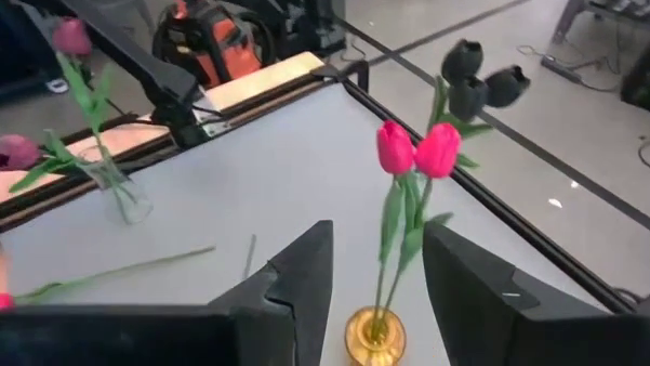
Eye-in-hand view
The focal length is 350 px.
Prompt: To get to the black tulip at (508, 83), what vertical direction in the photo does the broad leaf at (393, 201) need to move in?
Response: up

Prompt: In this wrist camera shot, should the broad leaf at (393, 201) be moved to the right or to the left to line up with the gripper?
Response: left

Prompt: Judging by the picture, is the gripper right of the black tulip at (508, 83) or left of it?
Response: left

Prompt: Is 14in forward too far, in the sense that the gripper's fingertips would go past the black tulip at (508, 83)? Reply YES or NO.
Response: YES

